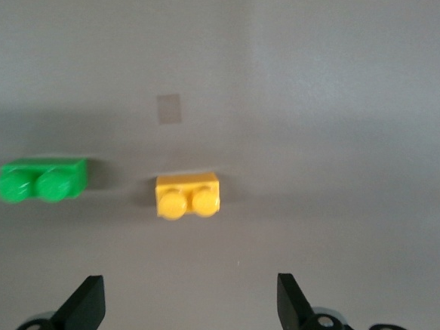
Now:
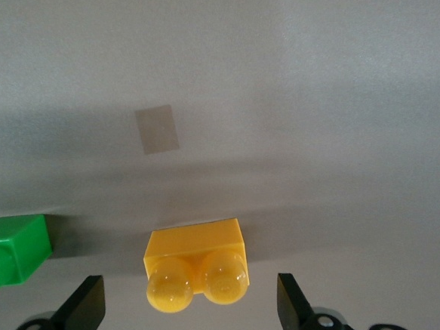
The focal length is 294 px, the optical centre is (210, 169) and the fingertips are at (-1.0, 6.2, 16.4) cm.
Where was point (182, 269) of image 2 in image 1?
[179, 195]
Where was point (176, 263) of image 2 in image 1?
[175, 192]
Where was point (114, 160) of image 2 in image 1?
[138, 126]
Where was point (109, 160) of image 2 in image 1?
[134, 126]
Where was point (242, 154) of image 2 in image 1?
[221, 130]
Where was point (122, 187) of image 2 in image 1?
[141, 145]
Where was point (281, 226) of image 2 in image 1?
[242, 179]
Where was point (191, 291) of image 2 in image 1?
[184, 207]
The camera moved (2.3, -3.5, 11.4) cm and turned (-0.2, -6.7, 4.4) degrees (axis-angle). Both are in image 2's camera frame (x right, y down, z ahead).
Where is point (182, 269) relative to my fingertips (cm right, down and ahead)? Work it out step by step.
Match in image 1: (179, 195)
Lens distortion: small
Without the rotation = (179, 195) rotated by (0.2, 6.7, -4.4) degrees = (215, 195)
Shift in y = 195 - 269 = -74 px
Pixels from centre = 195 - 169 = 26 px
Depth = (focal length * move down - pixels from centre * move ahead) / shift = (294 * (-3.5) - 26 * 11.4) / (-74) = (-1029 - 296.4) / (-74) = -1325.4 / (-74) = 17.9 cm
Right of the camera = (x - centre x) * depth / focal length = (182 - 210) * 17.9 / 294 = -1.7 cm
Down from the camera = (y - centre y) * depth / focal length = (269 - 169) * 17.9 / 294 = 6.1 cm
From the fingertips = (right, down, depth) - fingertips = (-1.7, 6.1, 17.9) - (-1.0, 6.2, 16.4) = (-0.7, -0.1, 1.5) cm
Between the fingers? no
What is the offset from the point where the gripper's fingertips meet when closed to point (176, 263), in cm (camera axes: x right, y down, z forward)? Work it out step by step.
Match in image 1: (175, 192)
Lens distortion: small
Without the rotation = (175, 192) rotated by (0.2, 6.7, -4.4) degrees = (211, 192)
Shift in y = 192 - 263 = -71 px
Pixels from centre = 192 - 169 = 23 px
Depth = (focal length * move down - pixels from centre * move ahead) / shift = (294 * (-3.5) - 23 * 11.4) / (-71) = (-1029 - 262.2) / (-71) = -1291.2 / (-71) = 18.2 cm
Right of the camera = (x - centre x) * depth / focal length = (176 - 210) * 18.2 / 294 = -2.1 cm
Down from the camera = (y - centre y) * depth / focal length = (263 - 169) * 18.2 / 294 = 5.8 cm
From the fingertips = (right, down, depth) - fingertips = (-2.1, 5.8, 18.2) - (-1.0, 6.2, 16.4) = (-1.1, -0.4, 1.8) cm
Between the fingers? no
